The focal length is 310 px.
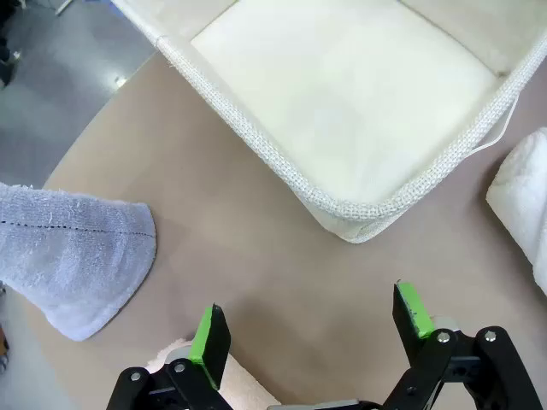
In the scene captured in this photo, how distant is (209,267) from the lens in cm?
26.5

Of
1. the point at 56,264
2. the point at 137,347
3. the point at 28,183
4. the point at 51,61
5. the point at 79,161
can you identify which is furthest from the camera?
the point at 51,61

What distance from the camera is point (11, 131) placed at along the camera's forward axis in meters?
1.791

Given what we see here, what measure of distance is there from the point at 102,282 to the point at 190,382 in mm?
194

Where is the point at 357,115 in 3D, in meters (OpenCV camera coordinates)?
(0.072, -0.078, 0.246)

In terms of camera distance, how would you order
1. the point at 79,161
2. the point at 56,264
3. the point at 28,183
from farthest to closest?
the point at 28,183 → the point at 79,161 → the point at 56,264

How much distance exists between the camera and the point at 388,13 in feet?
0.814

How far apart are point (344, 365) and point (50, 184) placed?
1.296 feet

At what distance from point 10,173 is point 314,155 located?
2459mm

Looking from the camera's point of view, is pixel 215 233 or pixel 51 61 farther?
pixel 51 61

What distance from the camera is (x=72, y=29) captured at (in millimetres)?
1776

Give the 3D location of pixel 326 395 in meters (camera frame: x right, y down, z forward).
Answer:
(0.046, 0.159, 0.228)

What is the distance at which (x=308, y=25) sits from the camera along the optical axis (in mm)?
266

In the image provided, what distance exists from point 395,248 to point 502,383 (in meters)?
0.171

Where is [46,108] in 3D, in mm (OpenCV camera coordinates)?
(-1583, -701, 1678)

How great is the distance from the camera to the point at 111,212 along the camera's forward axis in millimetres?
215

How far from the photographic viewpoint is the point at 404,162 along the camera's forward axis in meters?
0.233

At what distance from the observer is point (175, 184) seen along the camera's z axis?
283mm

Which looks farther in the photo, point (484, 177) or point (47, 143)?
point (47, 143)

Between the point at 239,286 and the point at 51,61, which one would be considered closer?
the point at 239,286

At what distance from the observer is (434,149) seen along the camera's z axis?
0.746 ft

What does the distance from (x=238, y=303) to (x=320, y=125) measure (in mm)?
167

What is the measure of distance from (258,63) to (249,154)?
0.091 m
